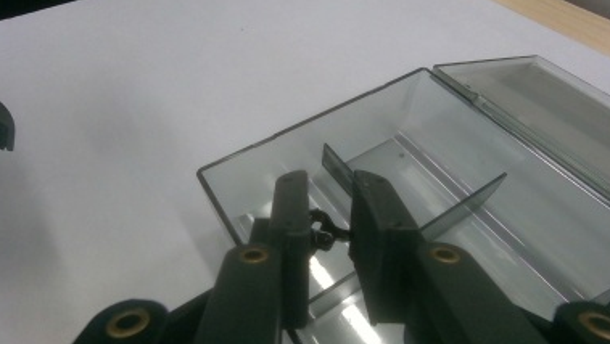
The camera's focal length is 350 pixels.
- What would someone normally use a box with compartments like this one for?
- Sorting and storing small items
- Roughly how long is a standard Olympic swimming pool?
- An Olympic swimming pool is 50 metres long.
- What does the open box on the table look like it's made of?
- Clear plastic
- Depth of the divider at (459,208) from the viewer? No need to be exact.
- 6 inches.
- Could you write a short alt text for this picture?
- A dark robotic gripper pinches a small dark object above an open, see-through compartment box on a white surface.
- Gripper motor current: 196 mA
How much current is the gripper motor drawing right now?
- 196 mA
